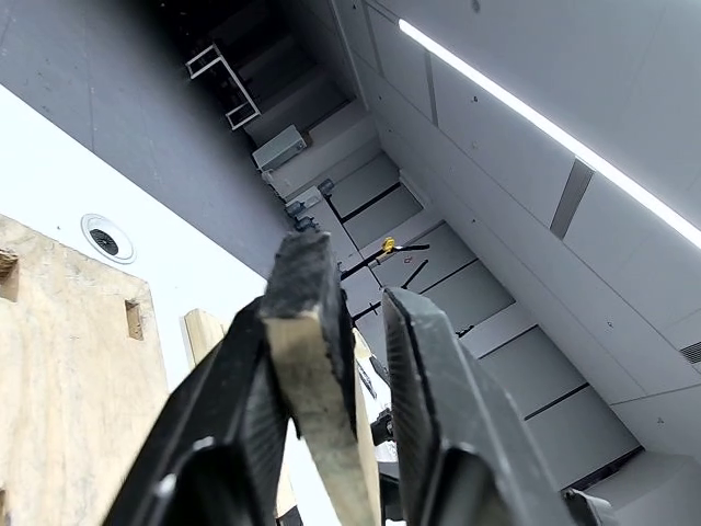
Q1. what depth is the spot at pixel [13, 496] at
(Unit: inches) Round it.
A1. Around 5 in.

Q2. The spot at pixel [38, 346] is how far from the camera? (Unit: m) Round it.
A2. The spot at pixel [38, 346] sits about 0.18 m away.

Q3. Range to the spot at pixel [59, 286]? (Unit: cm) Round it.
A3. The depth is 22 cm.

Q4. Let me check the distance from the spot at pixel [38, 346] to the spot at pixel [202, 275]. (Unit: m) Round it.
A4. 0.28 m or so.

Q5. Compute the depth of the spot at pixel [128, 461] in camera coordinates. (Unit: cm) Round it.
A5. It's 19 cm away.

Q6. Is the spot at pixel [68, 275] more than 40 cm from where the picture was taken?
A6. No.

